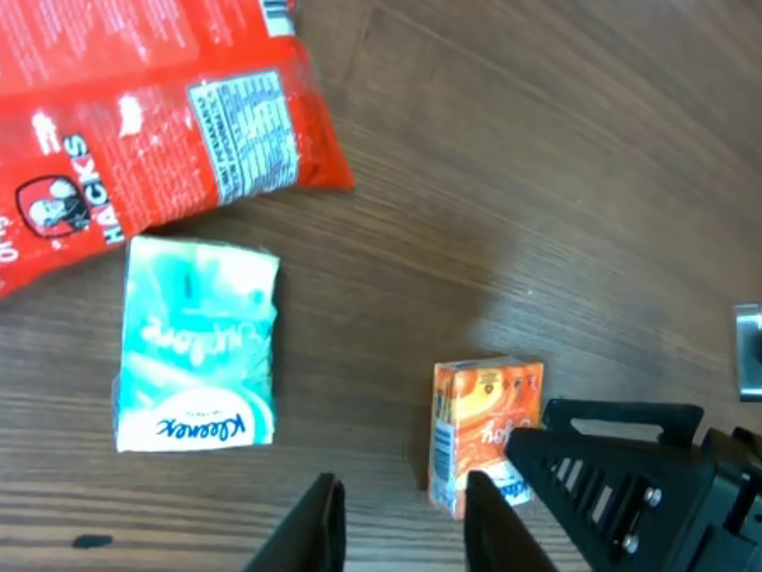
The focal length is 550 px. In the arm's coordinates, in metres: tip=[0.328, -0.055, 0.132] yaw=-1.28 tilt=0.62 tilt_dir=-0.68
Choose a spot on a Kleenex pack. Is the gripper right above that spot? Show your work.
Kleenex pack: pixel (194, 382)
Going straight down, the gripper lands at: (236, 367)
Error right in the image ≈ -0.014 m
Error up in the image ≈ -0.003 m
Image right, in the arm's axes = (cos(yaw), sin(yaw)) = (cos(-1.28), sin(-1.28)) = (0.287, -0.958)
Image up, in the arm's axes = (-sin(yaw), cos(yaw)) = (0.958, 0.287)
Move = error right · image right + error up · image up = -0.014 · (0.287, -0.958) + (-0.003) · (0.958, 0.287) = (-0.007, 0.013) m
Target = tip + move = (0.328, -0.055) + (-0.007, 0.013) = (0.321, -0.042) m
Distance to move = √((-0.007)² + 0.013²) = 0.015 m
Lined up (within 0.02 m)? 0.015 < 0.02, so yes
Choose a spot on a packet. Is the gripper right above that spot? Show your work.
Packet: pixel (489, 391)
Going straight down, the gripper lands at: (236, 367)
Error right in the image ≈ 0.119 m
Error up in the image ≈ -0.026 m
Image right, in the arm's axes = (cos(yaw), sin(yaw)) = (cos(-1.28), sin(-1.28)) = (0.287, -0.958)
Image up, in the arm's axes = (-sin(yaw), cos(yaw)) = (0.958, 0.287)
Move = error right · image right + error up · image up = 0.119 · (0.287, -0.958) + (-0.026) · (0.958, 0.287) = (0.009, -0.121) m
Target = tip + move = (0.328, -0.055) + (0.009, -0.121) = (0.337, -0.176) m
Distance to move = √(0.009² + (-0.121)²) = 0.121 m
Lined up (within 0.02 m)? 0.121 ≥ 0.02, so no
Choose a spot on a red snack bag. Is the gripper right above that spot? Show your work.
Red snack bag: pixel (85, 119)
Going straight down, the gripper lands at: (236, 367)
Error right in the image ≈ -0.043 m
Error up in the image ≈ 0.080 m
Image right, in the arm's axes = (cos(yaw), sin(yaw)) = (cos(-1.28), sin(-1.28)) = (0.287, -0.958)
Image up, in the arm's axes = (-sin(yaw), cos(yaw)) = (0.958, 0.287)
Move = error right · image right + error up · image up = -0.043 · (0.287, -0.958) + 0.080 · (0.958, 0.287) = (0.064, 0.064) m
Target = tip + move = (0.328, -0.055) + (0.064, 0.064) = (0.392, 0.009) m
Distance to move = √(0.064² + 0.064²) = 0.091 m
Lined up (within 0.02 m)? 0.091 ≥ 0.02, so no
